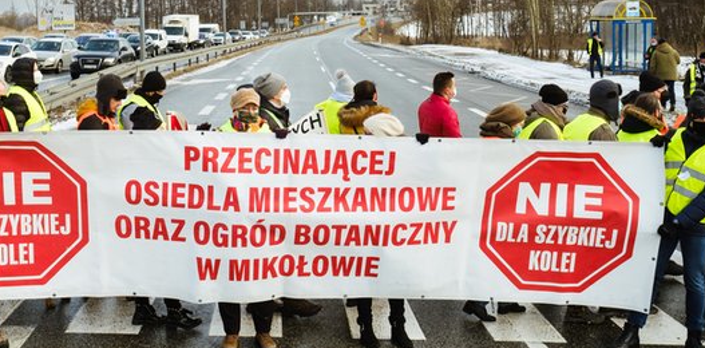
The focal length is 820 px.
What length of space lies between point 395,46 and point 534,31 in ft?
108

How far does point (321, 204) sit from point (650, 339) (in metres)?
2.43

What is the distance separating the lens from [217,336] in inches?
224

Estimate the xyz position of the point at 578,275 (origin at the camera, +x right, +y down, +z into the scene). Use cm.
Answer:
(149, 67, 566)

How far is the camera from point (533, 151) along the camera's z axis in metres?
5.51

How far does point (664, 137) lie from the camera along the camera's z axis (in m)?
5.50

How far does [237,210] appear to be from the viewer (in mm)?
5318

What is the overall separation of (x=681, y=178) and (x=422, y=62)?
137ft

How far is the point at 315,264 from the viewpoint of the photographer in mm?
5459

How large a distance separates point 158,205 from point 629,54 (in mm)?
32337

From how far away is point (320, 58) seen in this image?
48709mm

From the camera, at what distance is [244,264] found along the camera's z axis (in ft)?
17.5

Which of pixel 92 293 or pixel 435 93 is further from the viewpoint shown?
pixel 435 93

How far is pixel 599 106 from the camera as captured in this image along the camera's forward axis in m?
6.19

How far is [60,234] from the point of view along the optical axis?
532 centimetres

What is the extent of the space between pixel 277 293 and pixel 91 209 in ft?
4.43

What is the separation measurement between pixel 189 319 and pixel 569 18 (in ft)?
172

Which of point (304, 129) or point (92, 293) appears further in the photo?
point (304, 129)

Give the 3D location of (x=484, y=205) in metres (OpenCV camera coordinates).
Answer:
(0.87, 0.20, 5.55)

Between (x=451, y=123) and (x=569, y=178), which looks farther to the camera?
(x=451, y=123)

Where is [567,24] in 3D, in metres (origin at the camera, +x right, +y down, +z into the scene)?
(14.19, -9.90, 55.68)
